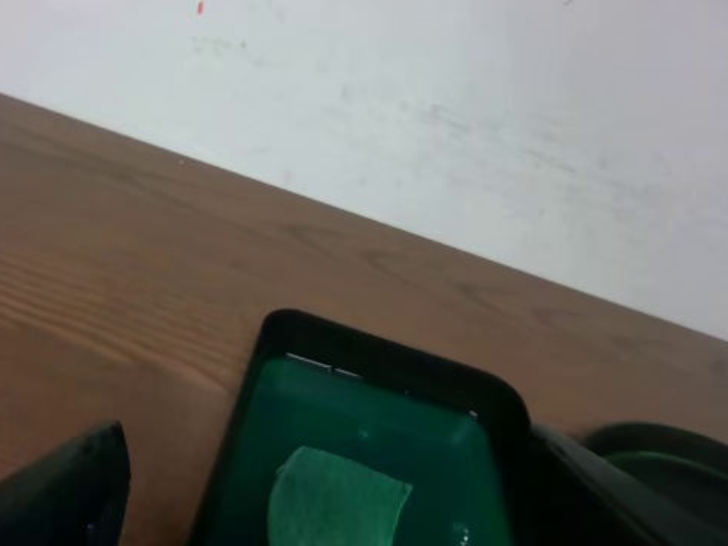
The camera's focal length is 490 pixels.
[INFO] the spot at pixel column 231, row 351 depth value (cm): 34.5
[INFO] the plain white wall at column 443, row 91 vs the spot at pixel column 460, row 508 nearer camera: spot at pixel column 460, row 508
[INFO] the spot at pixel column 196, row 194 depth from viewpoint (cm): 51.5
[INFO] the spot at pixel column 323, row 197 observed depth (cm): 60.2
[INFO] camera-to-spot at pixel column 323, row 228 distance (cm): 55.6
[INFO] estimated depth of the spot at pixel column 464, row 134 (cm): 56.1
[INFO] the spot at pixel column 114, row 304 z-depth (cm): 33.9
